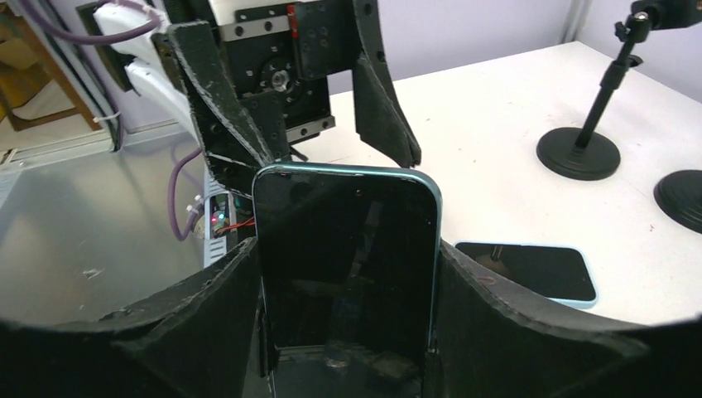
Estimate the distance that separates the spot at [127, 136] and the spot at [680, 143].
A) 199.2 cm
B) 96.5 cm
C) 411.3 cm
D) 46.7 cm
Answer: B
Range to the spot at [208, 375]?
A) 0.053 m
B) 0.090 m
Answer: B
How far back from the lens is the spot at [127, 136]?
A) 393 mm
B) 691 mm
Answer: B
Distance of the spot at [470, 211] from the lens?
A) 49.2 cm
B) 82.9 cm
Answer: A
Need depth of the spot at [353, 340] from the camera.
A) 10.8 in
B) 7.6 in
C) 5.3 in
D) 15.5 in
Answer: C
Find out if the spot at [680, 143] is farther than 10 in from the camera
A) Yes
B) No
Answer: A
